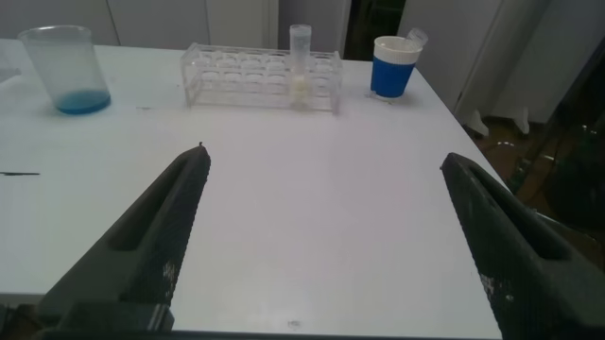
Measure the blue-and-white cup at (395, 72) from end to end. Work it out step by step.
Actual size ≈ 10.0 cm
Edge pixels: (393, 97), (399, 37)
Apparent size = √((399 − 393)² + (97 − 37)²) = 60 px
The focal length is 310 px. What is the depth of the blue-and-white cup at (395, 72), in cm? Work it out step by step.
Distance = focal length × actual size ÷ apparent size = 310 × 10.0 ÷ 60 = 51.7 cm
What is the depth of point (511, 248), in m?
0.080
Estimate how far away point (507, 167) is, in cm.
157.0
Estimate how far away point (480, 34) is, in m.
1.407
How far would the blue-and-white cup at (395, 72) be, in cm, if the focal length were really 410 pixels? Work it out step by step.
Distance = focal length × actual size ÷ apparent size = 410 × 10.0 ÷ 60 = 68.3 cm
